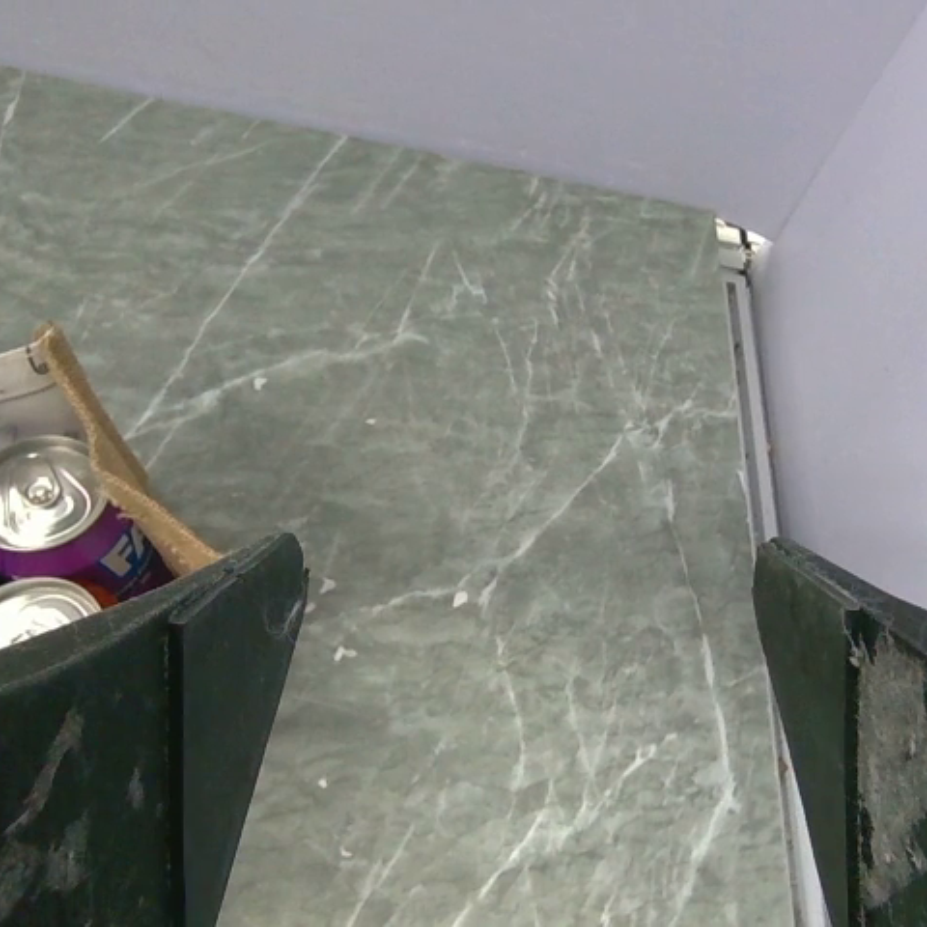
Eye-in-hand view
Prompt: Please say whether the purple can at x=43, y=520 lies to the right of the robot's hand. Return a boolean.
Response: False

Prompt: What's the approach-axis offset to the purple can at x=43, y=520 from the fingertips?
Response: 96 mm.

